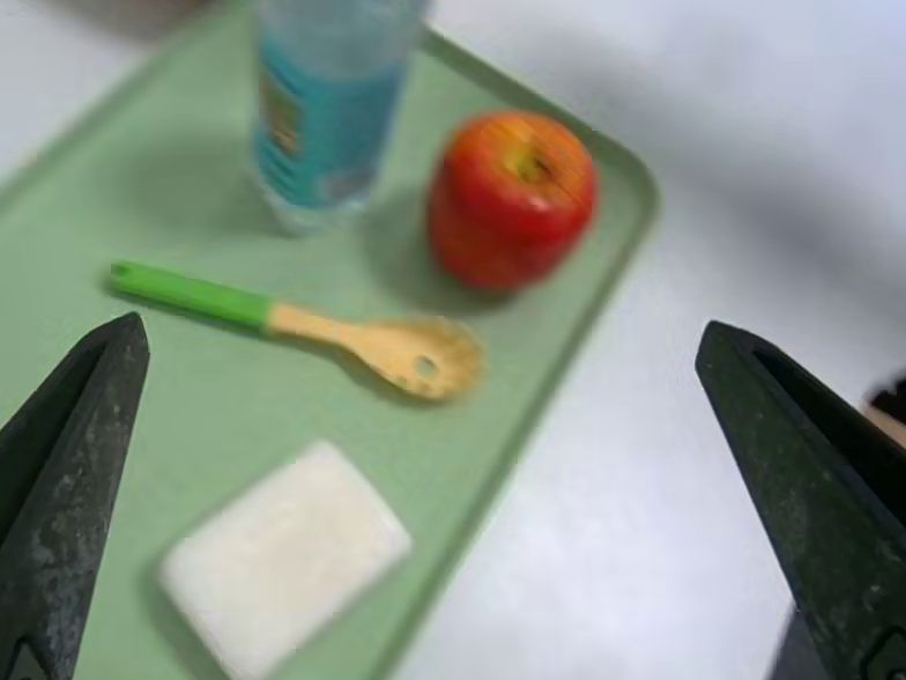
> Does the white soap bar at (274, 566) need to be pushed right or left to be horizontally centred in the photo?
right
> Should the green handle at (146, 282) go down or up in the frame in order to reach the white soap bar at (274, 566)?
down
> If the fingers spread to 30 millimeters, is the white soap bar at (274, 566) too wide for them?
yes
